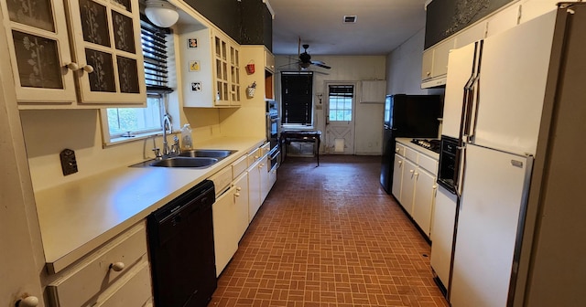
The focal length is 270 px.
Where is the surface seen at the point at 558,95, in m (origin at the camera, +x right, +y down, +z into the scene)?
(1.06, -0.23, 1.07)

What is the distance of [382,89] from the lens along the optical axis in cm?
688

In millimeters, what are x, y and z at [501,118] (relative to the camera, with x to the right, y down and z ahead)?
(1035, -175, 1332)

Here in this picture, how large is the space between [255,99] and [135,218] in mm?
2782

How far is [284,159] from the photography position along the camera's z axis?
6.60 meters

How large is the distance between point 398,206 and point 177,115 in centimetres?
292

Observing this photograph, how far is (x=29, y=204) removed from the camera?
2.00 feet

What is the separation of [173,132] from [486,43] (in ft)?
7.99

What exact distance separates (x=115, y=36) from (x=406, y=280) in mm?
2483

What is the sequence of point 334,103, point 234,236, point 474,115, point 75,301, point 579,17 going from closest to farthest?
point 75,301 → point 579,17 → point 474,115 → point 234,236 → point 334,103

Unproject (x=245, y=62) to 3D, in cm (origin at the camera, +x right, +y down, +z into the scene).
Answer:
(-63, -122, 358)

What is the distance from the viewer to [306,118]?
285 inches

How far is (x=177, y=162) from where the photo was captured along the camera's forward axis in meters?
2.23

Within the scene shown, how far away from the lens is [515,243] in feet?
3.89

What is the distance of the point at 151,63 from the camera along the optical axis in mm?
2217

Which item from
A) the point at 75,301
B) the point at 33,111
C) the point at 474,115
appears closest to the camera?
the point at 75,301

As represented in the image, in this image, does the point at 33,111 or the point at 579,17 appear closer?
the point at 579,17

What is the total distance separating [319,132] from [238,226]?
4.11 meters

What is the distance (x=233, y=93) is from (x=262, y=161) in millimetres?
911

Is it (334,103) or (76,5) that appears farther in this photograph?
(334,103)

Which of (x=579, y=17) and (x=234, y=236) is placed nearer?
(x=579, y=17)

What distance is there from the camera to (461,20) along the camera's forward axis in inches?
101

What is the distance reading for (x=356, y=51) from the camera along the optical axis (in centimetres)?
648
